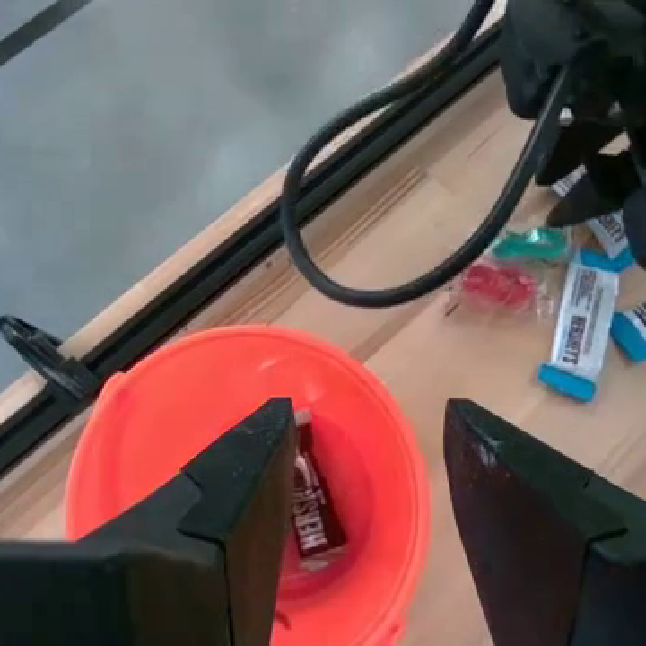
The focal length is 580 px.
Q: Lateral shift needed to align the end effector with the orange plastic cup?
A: left 6.4 cm
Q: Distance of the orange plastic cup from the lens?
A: around 26.3 cm
